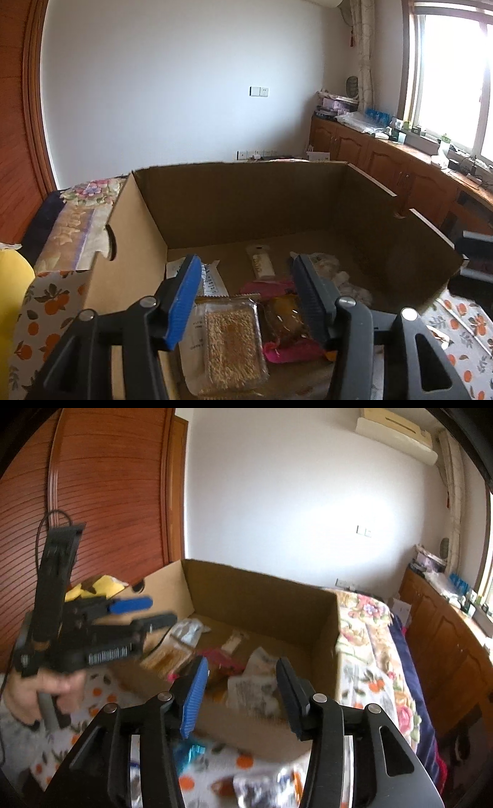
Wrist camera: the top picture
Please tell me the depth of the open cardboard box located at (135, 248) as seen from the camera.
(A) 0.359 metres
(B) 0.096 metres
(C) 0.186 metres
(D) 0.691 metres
C
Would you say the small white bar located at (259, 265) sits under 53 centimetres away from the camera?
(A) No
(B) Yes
B
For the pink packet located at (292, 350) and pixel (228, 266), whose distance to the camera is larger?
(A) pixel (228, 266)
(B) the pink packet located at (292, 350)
A
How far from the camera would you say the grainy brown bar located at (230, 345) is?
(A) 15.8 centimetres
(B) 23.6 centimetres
A
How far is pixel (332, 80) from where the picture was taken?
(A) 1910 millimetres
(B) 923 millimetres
A
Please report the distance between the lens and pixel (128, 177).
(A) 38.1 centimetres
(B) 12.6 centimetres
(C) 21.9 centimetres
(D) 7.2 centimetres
C
